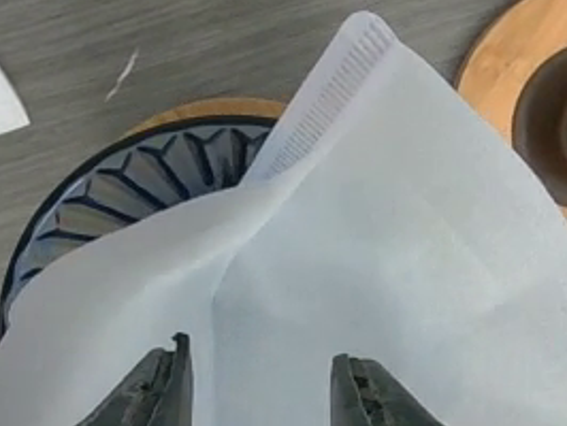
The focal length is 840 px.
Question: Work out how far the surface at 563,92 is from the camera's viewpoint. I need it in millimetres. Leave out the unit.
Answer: 342

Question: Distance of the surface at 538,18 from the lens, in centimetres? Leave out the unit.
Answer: 34.0

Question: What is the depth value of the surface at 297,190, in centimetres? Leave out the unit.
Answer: 14.7

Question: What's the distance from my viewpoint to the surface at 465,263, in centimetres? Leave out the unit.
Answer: 14.1

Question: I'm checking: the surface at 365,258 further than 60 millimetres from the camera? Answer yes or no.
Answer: yes

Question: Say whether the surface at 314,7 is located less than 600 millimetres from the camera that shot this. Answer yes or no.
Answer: yes

